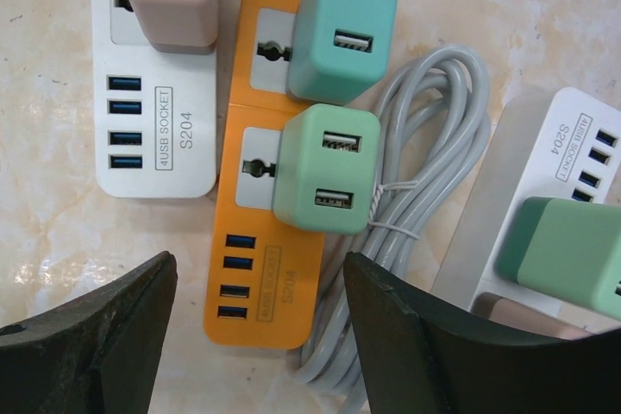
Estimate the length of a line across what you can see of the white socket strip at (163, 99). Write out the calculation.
True size: about 4.8 cm
Edge pixels: (94, 99), (215, 99)
Apparent size = 215 - 94 = 121 px
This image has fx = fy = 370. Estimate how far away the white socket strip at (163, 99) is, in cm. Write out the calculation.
Distance = focal length * true size / apparent size = 370 * 4.8 / 121 = 14.7 cm
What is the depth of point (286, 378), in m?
0.199
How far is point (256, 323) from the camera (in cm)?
16.2
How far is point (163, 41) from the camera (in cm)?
13.4
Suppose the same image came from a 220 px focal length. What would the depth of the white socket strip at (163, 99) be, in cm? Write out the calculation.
Distance = focal length * true size / apparent size = 220 * 4.8 / 121 = 8.7 cm
